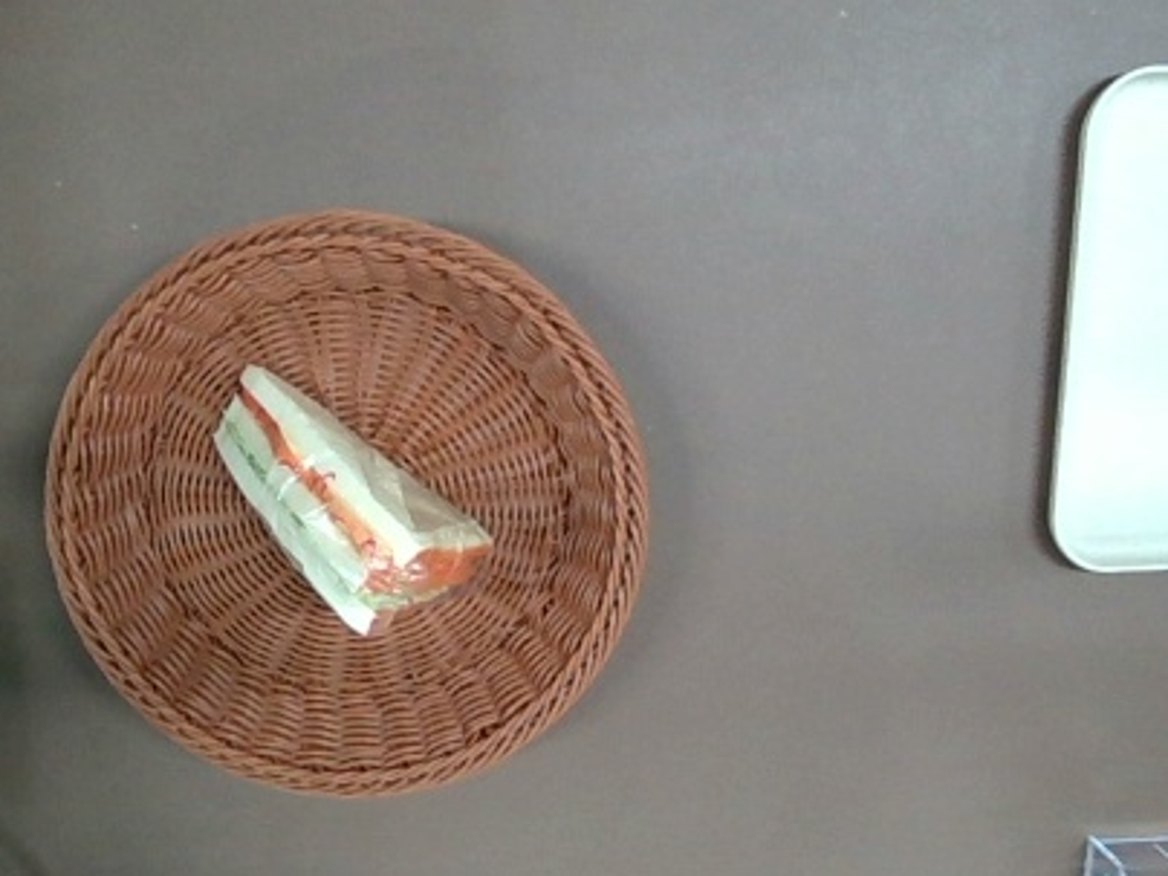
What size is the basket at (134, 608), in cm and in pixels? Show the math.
Real size ≈ 29.6 cm
Opposite edges: (44, 503), (646, 503)
Size in the image = 646 - 44 = 602 px
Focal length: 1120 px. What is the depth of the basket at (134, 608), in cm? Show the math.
Distance from the camera = focal length · real size / size in the image = 1120 · 29.6 / 602 = 55.1 cm
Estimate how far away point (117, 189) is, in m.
0.571
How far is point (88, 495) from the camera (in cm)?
55.7
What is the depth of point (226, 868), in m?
0.649
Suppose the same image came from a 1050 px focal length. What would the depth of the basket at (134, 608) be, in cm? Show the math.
Distance from the camera = focal length · real size / size in the image = 1050 · 29.6 / 602 = 51.6 cm
